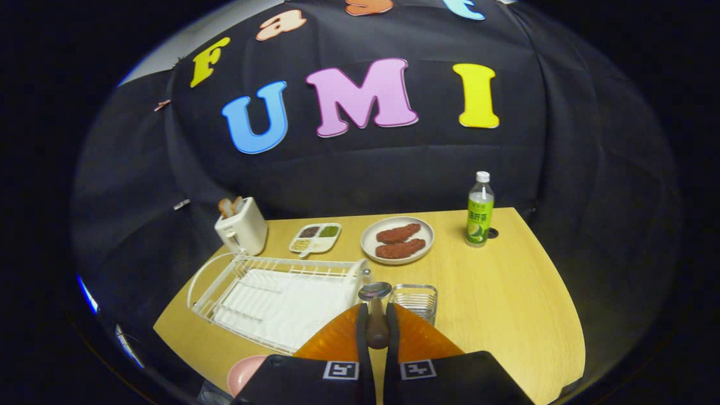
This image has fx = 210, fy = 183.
Input: Which one is more distant from the lens: the surface at <294, 227> or the counter at <509, 303>? Answer in a sentence.
Output: Seen from the camera, of the surface at <294, 227> and the counter at <509, 303> the further one is the surface at <294, 227>.
Input: Please report the distance between the lens and the surface at <478, 209>. (Unit: centimeters) Roughly is fine. Answer in a sentence.
Output: Seen from the camera, the surface at <478, 209> lies at a depth of 42 centimetres.
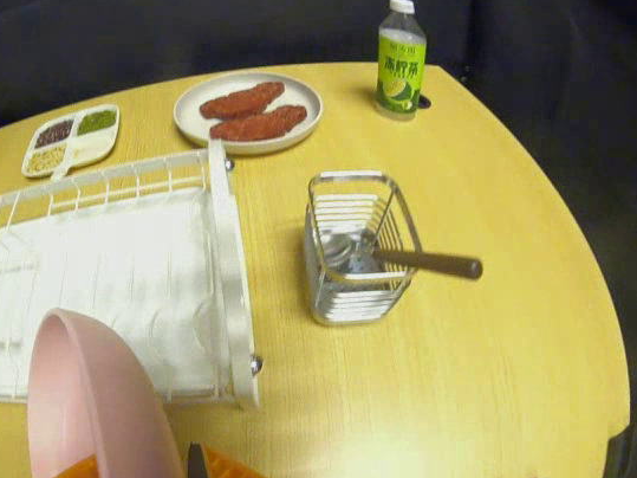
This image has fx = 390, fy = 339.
Input: Which one is more distant from the lens: the green-labelled bottle at <401, 63> or the pink plate at <104, 424>? Answer in a sentence.
Output: Seen from the camera, of the green-labelled bottle at <401, 63> and the pink plate at <104, 424> the further one is the green-labelled bottle.
Input: Please report the distance between the lens and the wooden table at <439, 411>. (Unit: centimeters) Roughly is fine. Answer in a sentence.
Output: Seen from the camera, the wooden table at <439, 411> lies at a depth of 28 centimetres.
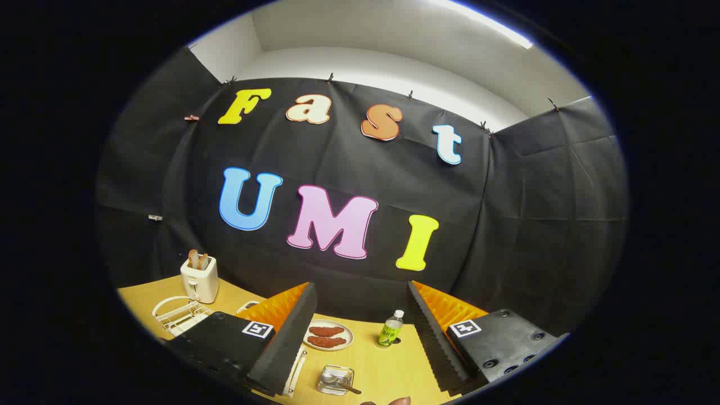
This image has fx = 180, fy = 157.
Input: Which one is more distant from the lens: the surface at <307, 128> or the plate at <328, 336>? Answer in a sentence.
Output: Seen from the camera, of the surface at <307, 128> and the plate at <328, 336> the further one is the surface at <307, 128>.
Input: Please report the distance between the lens and the surface at <243, 278>. (Unit: centimeters) Roughly is fine. Answer in a sentence.
Output: Seen from the camera, the surface at <243, 278> lies at a depth of 68 centimetres.
